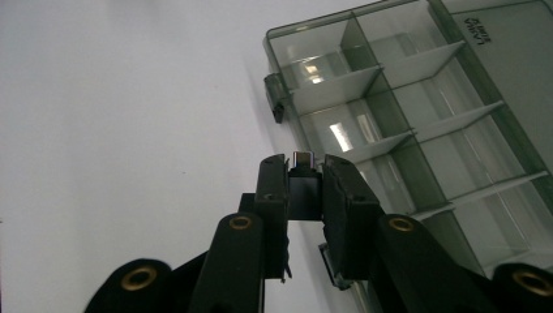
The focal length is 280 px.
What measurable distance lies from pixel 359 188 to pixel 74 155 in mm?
223

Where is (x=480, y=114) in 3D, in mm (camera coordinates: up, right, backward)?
(28, 135, -185)

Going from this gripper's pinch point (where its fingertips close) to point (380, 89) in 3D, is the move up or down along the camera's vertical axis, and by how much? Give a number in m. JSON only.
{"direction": "up", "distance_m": 0.052}

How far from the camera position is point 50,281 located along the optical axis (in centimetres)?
18.7

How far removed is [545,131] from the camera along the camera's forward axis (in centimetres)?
21.2

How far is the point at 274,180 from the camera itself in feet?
0.261

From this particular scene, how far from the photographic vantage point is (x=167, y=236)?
0.637 feet

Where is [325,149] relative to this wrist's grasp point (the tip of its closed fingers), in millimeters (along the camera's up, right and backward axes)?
(12, 28, -99)

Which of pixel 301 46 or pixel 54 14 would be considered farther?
pixel 54 14

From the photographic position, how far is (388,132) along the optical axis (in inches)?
7.95

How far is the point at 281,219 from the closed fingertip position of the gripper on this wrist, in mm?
47

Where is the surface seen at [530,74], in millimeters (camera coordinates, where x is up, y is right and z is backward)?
(65, 204, -226)

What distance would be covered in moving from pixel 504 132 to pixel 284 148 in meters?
0.146

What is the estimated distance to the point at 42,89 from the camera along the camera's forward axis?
231 millimetres

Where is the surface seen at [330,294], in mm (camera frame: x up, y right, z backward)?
(-89, 35, -182)

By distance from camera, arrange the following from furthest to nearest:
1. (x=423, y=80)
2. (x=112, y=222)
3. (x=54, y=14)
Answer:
1. (x=54, y=14)
2. (x=423, y=80)
3. (x=112, y=222)

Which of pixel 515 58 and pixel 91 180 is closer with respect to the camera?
pixel 91 180

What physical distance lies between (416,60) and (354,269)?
17.1cm

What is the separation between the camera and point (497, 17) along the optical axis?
23.9 cm

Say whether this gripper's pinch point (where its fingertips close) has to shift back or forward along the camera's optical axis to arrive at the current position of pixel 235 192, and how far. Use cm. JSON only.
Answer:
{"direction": "forward", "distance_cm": 9.0}

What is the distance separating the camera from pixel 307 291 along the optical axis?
18.3 centimetres

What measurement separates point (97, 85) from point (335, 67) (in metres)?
0.196

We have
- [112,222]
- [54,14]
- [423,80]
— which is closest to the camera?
[112,222]

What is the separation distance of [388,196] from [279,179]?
0.145 m

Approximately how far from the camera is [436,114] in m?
0.219

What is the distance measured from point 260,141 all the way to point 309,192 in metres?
0.129
